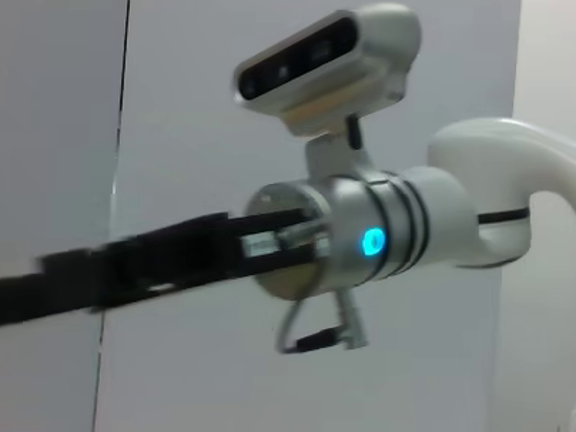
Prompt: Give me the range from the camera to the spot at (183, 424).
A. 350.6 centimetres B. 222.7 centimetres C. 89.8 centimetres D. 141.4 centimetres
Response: C. 89.8 centimetres

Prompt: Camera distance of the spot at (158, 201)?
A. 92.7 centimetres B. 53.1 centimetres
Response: A. 92.7 centimetres

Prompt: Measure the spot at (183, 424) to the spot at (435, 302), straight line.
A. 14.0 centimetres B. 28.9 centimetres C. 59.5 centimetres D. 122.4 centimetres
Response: B. 28.9 centimetres

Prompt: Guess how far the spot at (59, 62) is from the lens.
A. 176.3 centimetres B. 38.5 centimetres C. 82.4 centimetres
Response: C. 82.4 centimetres

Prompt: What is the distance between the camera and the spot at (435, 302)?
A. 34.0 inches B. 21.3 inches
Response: A. 34.0 inches

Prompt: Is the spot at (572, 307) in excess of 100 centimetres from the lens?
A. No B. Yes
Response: B. Yes

